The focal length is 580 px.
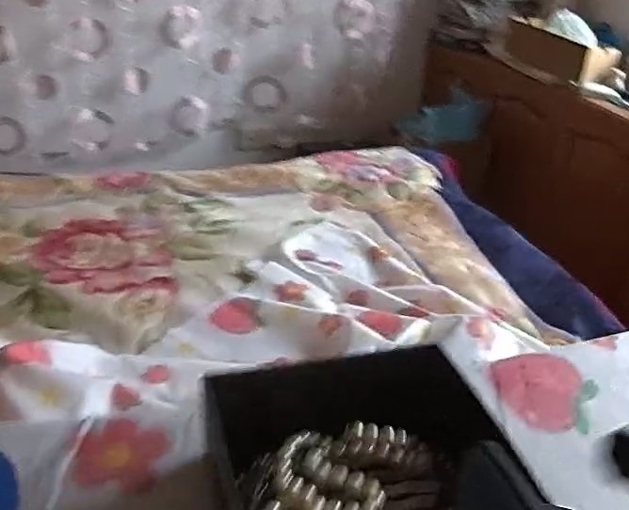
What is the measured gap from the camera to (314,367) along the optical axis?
280 mm

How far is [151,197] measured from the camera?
3.943 feet

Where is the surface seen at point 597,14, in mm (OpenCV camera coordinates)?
(1063, -888, 1829)

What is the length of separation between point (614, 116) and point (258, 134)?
124.3 cm

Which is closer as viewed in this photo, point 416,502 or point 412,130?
point 416,502

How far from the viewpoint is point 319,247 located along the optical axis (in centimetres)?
106.1

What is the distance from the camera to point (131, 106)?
1.88m

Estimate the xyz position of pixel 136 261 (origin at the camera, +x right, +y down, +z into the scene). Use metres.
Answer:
(-0.306, 0.009, 0.967)

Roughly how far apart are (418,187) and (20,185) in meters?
0.89

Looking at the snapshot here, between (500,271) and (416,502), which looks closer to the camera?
(416,502)

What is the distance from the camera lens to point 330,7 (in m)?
1.95

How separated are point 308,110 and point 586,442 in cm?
190.2

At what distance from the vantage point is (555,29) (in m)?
1.65

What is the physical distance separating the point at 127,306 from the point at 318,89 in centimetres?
144.3

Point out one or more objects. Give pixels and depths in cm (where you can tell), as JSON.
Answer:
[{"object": "white pearl necklace", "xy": [336, 486]}, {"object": "floral quilt", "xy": [91, 255], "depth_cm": 96.9}, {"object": "black open box", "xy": [341, 396], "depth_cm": 28.9}]

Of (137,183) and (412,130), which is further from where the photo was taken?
(412,130)

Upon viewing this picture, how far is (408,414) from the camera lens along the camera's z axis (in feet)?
0.99

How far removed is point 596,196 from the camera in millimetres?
1533
